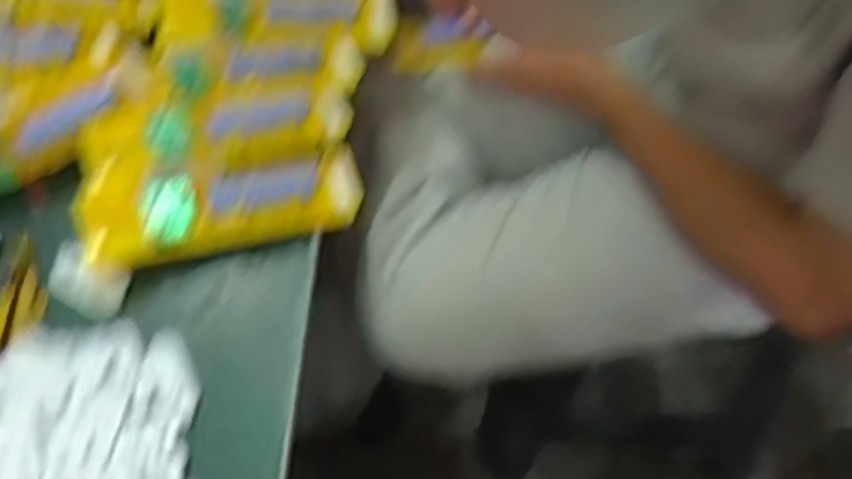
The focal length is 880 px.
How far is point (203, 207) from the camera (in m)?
0.517
